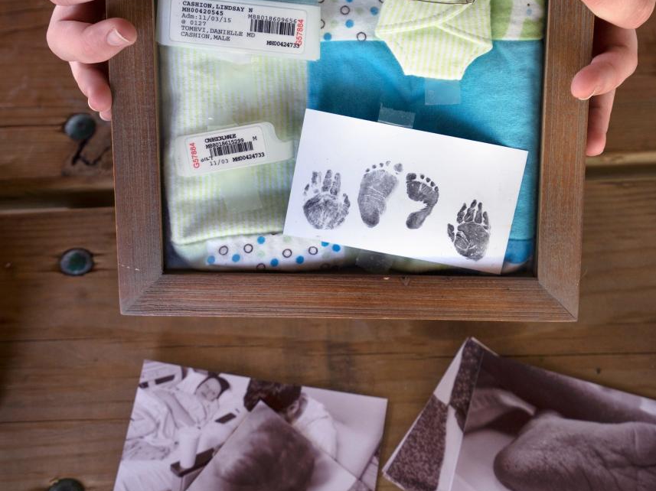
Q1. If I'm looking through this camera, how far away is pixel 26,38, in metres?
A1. Roughly 0.587 m from the viewpoint.

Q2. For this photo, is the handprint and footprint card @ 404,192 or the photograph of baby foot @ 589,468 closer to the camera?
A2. the handprint and footprint card

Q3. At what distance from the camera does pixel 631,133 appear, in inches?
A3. Roughly 22.8 in from the viewpoint.

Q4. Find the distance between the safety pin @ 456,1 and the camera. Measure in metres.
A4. Maybe 0.443 m.

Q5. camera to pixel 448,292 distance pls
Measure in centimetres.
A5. The camera is 45.4 cm from pixel 448,292.

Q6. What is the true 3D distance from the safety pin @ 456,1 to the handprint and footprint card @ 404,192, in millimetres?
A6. They're about 100 mm apart.

